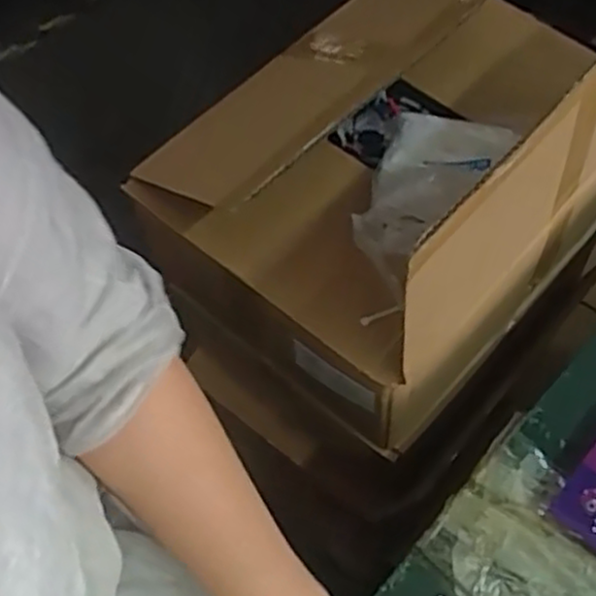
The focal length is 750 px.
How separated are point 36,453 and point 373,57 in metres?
0.540

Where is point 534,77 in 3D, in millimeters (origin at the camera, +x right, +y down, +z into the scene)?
(249, -229, 772)

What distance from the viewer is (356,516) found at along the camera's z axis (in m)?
0.861

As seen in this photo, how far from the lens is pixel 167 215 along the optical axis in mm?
677

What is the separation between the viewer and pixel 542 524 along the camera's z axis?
1.762ft

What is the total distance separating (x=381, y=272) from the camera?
0.591 m

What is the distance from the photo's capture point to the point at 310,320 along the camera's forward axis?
62.3 cm

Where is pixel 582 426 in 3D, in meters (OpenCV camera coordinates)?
(0.232, 0.105, 0.581)

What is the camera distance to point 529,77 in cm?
77.4

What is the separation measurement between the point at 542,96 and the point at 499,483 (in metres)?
0.421

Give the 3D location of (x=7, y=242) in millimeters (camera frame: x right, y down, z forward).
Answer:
(-109, -20, 296)

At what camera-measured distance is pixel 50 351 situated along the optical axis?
1.122ft

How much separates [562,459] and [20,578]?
0.427 m

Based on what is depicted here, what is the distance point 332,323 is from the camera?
622 mm

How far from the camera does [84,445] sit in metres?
0.391
